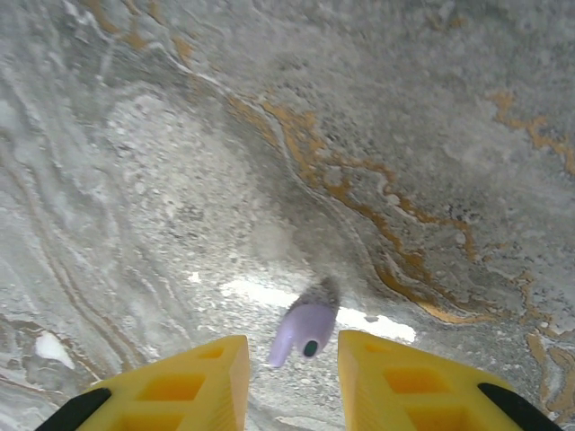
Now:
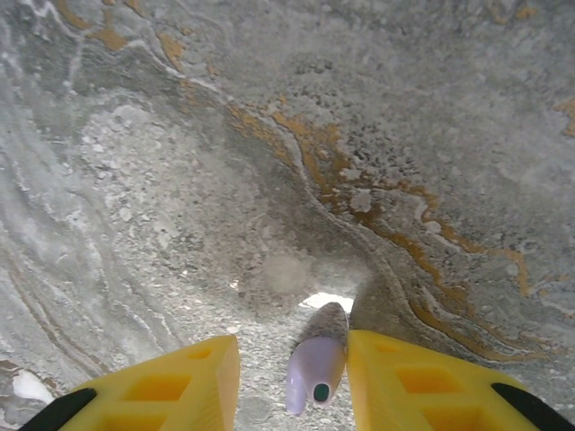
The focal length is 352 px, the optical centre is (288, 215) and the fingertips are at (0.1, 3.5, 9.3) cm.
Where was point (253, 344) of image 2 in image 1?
[243, 306]
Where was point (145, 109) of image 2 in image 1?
[160, 99]
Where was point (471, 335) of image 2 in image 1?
[428, 299]
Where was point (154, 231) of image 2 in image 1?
[163, 202]
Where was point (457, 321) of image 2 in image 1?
[416, 286]
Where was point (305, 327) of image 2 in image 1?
[288, 290]
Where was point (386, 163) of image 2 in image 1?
[353, 144]
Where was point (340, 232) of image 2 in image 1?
[316, 203]
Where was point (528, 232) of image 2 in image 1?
[471, 204]
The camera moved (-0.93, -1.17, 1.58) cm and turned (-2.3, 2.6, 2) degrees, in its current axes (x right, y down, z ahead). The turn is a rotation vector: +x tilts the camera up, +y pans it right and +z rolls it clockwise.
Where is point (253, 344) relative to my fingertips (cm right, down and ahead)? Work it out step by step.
Match in image 1: (243, 306)
Lens distortion: small
Without the rotation = (243, 306) rotated by (2.3, -2.6, -2) degrees = (230, 293)
Shift in y = 293 - 344 = -51 px
Pixels from centre = 293 - 215 = 78 px
Depth = (focal length * move down - pixels from centre * move ahead) / shift = (352 * (-1.17) - 78 * 1.58) / (-51) = (-411.84 - 123.24) / (-51) = -535.08 / (-51) = 10.5 cm
Right of the camera = (x - centre x) * depth / focal length = (253 - 288) * 10.5 / 352 = -1.0 cm
Down from the camera = (y - centre y) * depth / focal length = (344 - 215) * 10.5 / 352 = 3.8 cm
Offset = (right, down, depth) - fingertips = (-1.0, 3.8, 10.5) - (0.1, 3.5, 9.3) = (-1.1, 0.3, 1.2) cm
Between the fingers? maybe
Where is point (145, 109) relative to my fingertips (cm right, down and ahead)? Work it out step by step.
Match in image 1: (160, 99)
Lens distortion: small
Without the rotation = (160, 99) rotated by (2.3, -2.6, -2) degrees = (135, 86)
Shift in y = 86 - 109 = -23 px
Pixels from centre = 86 - 215 = -129 px
Depth = (focal length * move down - pixels from centre * move ahead) / shift = (352 * (-1.17) - (-129) * 1.58) / (-23) = (-411.84 - (-203.82)) / (-23) = -208.02 / (-23) = 9.0 cm
Right of the camera = (x - centre x) * depth / focal length = (145 - 288) * 9.0 / 352 = -3.7 cm
Down from the camera = (y - centre y) * depth / focal length = (109 - 215) * 9.0 / 352 = -2.7 cm
Offset = (right, down, depth) - fingertips = (-3.7, -2.7, 9.0) - (0.1, 3.5, 9.3) = (-3.8, -6.2, -0.3) cm
Between the fingers? no
